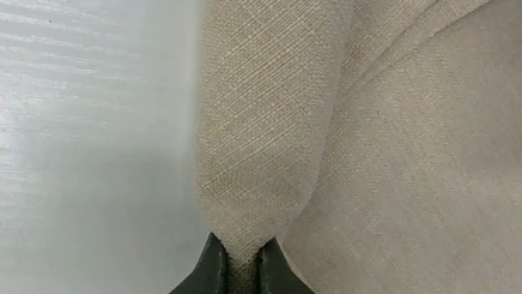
Question: Is the napkin near x=408, y=133 beyond where the jaws end up after a 10 cm advance along their pointing direction?
Answer: No

Question: Sideways adjustment for the napkin near x=408, y=133? Reply in plain English.
Answer: Centering the tool tip on the napkin near x=408, y=133 calls for a sideways translation of 6.0 cm right.

